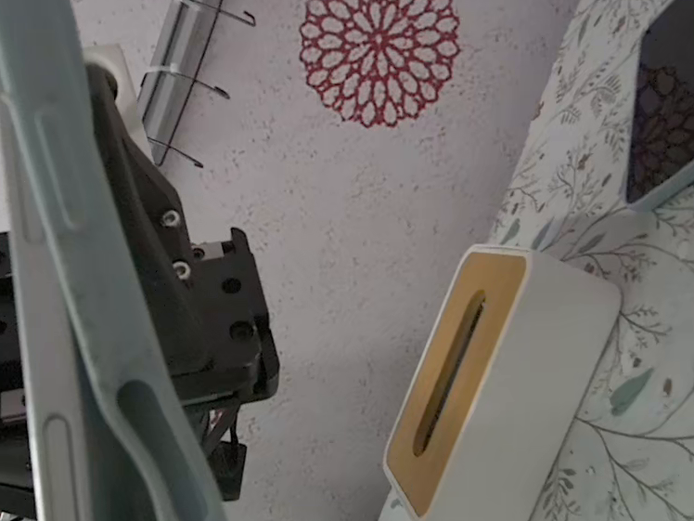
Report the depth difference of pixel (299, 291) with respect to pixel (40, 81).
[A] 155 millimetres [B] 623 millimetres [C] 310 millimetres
[B] 623 millimetres

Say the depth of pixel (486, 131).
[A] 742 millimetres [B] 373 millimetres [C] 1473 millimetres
[A] 742 millimetres

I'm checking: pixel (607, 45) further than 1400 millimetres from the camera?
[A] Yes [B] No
[B] No

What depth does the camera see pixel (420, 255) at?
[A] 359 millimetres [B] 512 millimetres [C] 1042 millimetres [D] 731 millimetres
[D] 731 millimetres

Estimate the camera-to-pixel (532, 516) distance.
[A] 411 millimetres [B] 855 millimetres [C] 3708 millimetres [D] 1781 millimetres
[A] 411 millimetres

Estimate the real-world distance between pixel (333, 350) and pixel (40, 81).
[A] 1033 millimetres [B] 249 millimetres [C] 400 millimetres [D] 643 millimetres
[D] 643 millimetres

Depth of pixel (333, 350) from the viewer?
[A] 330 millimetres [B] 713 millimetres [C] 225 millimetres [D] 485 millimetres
[B] 713 millimetres

